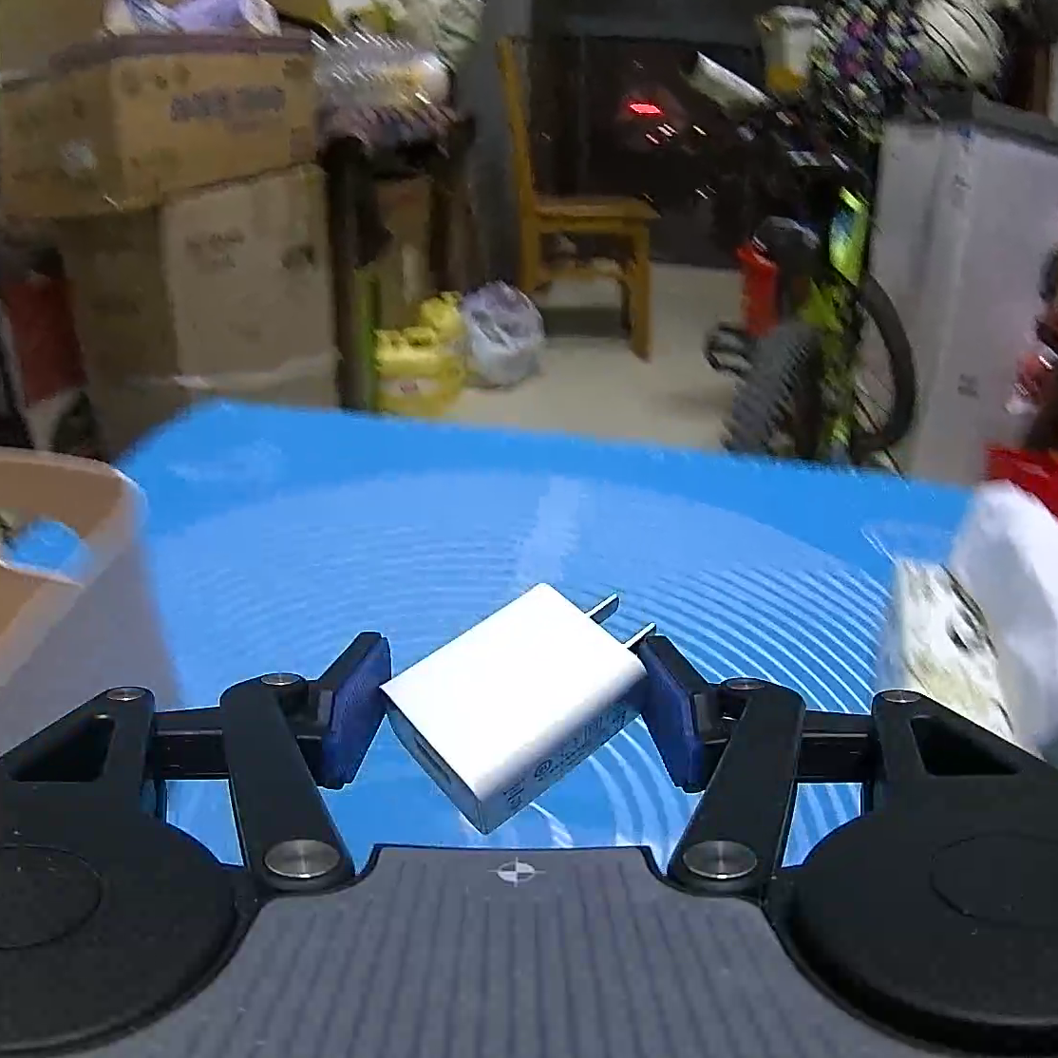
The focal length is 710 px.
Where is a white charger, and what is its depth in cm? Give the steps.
Position in the image: (521, 695)
Opposite edges: (423, 768), (606, 631)
Size in pixels = sqrt((606 - 423)**2 + (768 - 631)**2) = 229 px
Actual size ~ 4.1 cm
Distance = focal length * actual size / size in pixels = 710 * 4.1 / 229 = 12.7 cm
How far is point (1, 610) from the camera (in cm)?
28.7
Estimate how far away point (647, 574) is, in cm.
39.2
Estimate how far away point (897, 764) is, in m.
0.069
